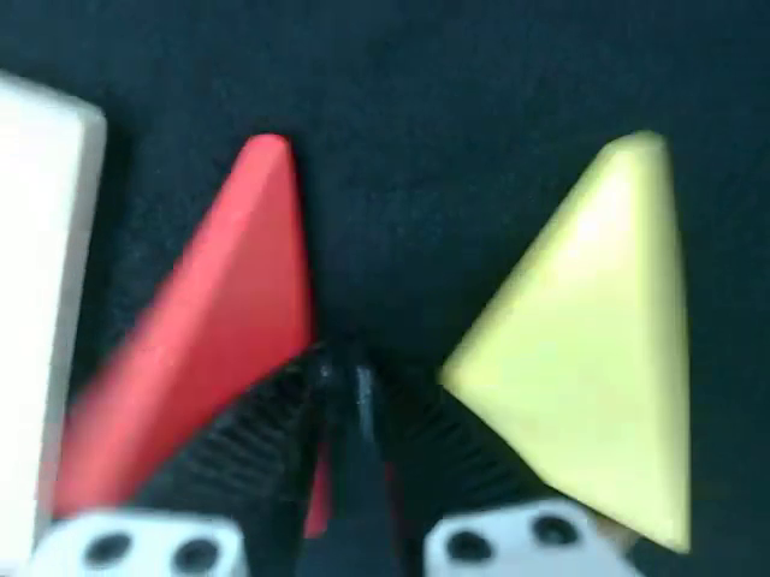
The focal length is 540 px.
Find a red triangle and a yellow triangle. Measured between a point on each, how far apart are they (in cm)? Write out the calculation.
Red triangle: at (229, 317), depth ≈ 10.5 cm
Yellow triangle: at (570, 366), depth ≈ 11.2 cm
Difference across the image ≈ 6.9 cm
Depth difference = 11.2 - 10.5 = 0.7 cm
Total distance = √(difference across the image² + depth difference²) = √(6.9² + 0.7²) = 6.9 cm
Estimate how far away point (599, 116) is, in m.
0.095
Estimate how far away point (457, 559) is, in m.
0.075
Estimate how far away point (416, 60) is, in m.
0.092
